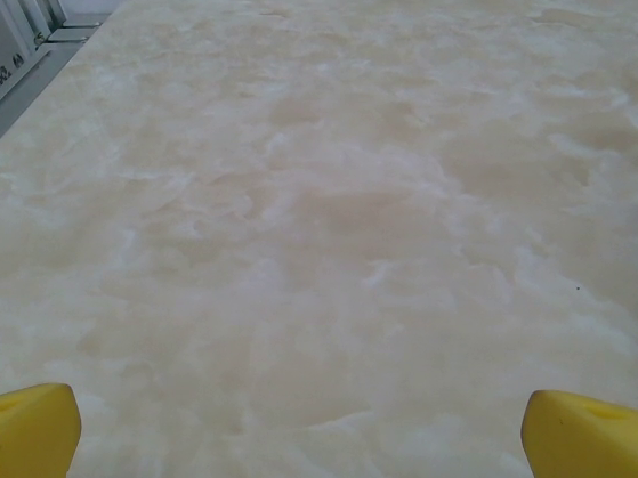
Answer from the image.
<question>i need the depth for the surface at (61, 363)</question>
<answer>165 millimetres.</answer>
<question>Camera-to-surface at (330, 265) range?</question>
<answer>194 millimetres.</answer>
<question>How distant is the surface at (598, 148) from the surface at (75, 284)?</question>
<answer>266 millimetres.</answer>
